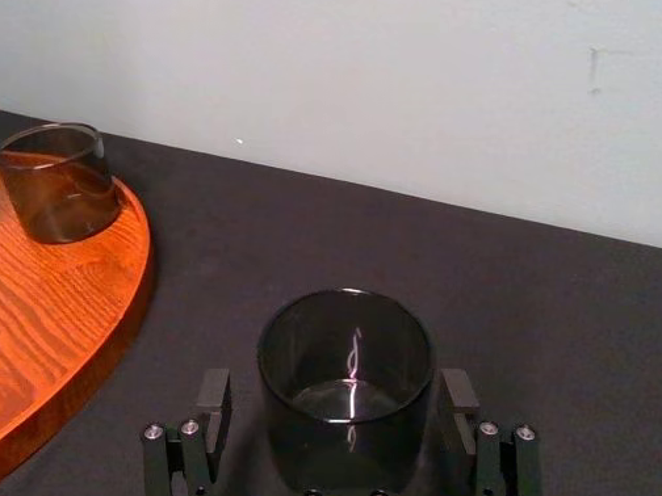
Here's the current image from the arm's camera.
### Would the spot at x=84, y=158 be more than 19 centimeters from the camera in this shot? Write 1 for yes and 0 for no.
1

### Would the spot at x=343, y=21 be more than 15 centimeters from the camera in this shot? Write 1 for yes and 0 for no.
1

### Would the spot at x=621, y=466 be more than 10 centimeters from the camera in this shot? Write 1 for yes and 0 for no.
1

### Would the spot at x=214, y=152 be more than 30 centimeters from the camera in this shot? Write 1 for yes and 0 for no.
1

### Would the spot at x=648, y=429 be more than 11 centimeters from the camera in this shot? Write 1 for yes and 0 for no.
1

